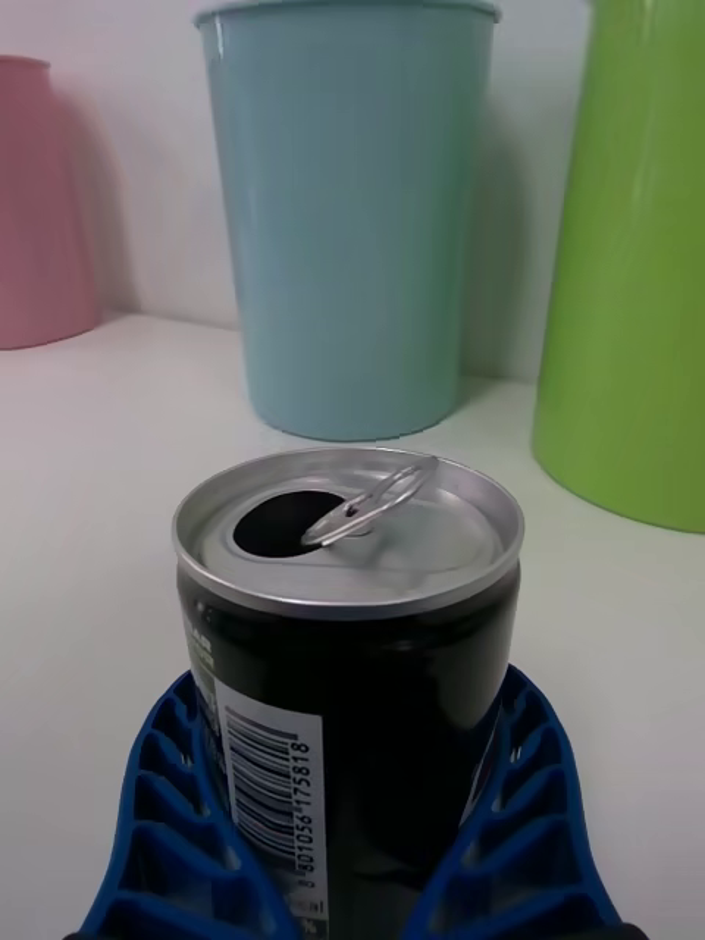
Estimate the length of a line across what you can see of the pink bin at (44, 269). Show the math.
True span ≈ 22.3 cm
Opposite edges: (48, 77), (48, 341)
Apparent span = 341 - 77 = 264 px
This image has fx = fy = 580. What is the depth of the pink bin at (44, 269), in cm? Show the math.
Depth = focal length * true span / apparent span = 580 * 22.3 / 264 = 49.0 cm
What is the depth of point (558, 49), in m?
0.338
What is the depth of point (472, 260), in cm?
42.2
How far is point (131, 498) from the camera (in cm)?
31.8
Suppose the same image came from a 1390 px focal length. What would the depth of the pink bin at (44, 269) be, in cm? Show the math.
Depth = focal length * true span / apparent span = 1390 * 22.3 / 264 = 117.4 cm
